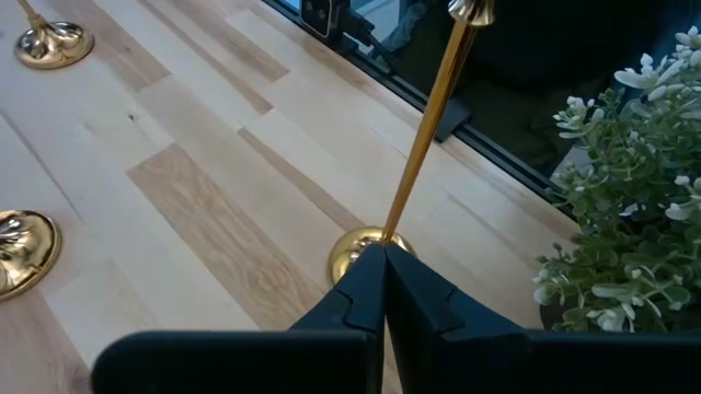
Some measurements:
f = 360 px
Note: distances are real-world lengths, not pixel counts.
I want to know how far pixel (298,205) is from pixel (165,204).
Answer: 10.6cm.
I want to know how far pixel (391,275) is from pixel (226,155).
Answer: 26.1cm.
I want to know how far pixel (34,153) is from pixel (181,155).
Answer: 12.3cm.
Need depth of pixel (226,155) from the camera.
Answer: 31.1cm.
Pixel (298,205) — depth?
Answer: 29.1cm.
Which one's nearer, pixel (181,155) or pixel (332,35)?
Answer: Pixel (181,155).
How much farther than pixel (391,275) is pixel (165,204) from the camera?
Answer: 19.7cm.
